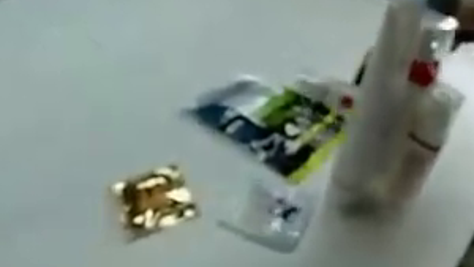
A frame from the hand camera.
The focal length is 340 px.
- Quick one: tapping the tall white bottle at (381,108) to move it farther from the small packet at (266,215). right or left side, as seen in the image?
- Left.
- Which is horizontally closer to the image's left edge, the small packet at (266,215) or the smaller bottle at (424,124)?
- The small packet.
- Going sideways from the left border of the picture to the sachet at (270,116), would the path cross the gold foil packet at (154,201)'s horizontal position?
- Yes.
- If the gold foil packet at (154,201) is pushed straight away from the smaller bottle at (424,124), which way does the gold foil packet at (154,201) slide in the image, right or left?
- Left.
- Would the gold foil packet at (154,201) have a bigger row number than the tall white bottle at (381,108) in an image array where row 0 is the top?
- Yes.
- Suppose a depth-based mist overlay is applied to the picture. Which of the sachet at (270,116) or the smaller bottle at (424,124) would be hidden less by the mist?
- The smaller bottle.
